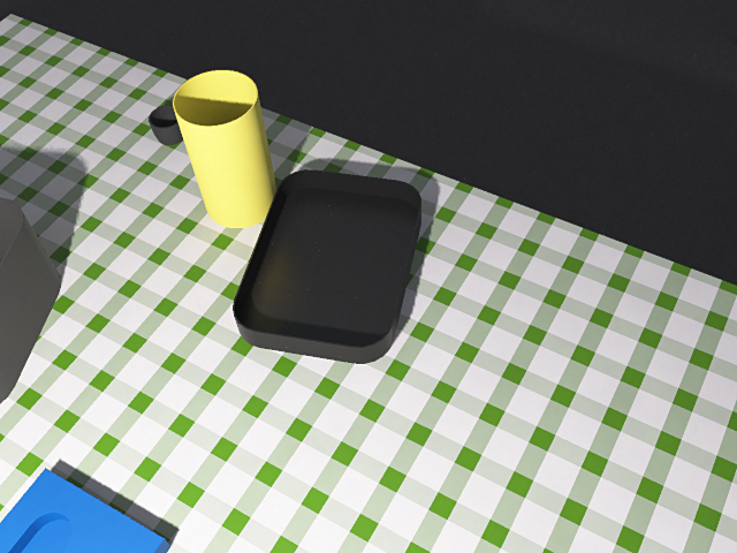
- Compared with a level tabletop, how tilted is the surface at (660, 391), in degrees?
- roughly 0 degrees
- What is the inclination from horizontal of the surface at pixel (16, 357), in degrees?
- roughly 90 degrees
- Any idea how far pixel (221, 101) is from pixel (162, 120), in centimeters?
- roughly 16.4 centimeters
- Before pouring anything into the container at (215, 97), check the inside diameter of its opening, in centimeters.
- roughly 8.0 centimeters
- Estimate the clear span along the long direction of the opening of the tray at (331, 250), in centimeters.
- roughly 21.1 centimeters
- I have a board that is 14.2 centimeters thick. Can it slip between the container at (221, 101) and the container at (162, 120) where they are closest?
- no
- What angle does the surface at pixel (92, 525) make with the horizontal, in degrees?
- roughly 0 degrees
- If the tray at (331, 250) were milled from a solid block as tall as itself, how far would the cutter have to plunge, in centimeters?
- roughly 2.7 centimeters
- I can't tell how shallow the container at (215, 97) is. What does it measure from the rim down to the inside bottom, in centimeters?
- roughly 14.3 centimeters
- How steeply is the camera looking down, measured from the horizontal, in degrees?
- roughly 53 degrees
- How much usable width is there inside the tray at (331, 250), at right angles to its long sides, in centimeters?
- roughly 15.4 centimeters
